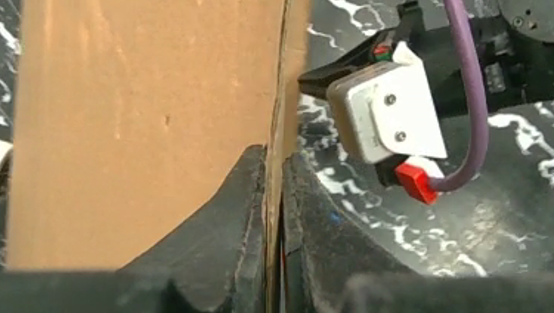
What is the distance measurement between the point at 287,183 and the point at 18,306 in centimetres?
8.6

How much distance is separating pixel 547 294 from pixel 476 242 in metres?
0.542

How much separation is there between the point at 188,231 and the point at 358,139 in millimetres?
225

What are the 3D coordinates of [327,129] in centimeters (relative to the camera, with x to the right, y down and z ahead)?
(4.4, -2.5, 56.0)

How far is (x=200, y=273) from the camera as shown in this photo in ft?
0.260

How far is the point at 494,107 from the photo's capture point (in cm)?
37.9

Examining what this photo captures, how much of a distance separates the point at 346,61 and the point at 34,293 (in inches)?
16.75

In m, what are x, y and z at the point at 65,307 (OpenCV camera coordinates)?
(-0.011, 0.008, 0.034)

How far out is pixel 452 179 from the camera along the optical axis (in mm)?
309

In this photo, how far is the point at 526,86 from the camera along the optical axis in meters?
0.360

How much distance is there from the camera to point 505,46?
34.8cm

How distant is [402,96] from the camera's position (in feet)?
1.020

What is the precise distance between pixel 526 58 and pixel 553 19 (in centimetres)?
4.5

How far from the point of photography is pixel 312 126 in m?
0.560

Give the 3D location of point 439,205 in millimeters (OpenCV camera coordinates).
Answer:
(139, 41, 553)

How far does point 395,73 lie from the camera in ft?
1.015

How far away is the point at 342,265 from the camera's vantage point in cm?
8.3
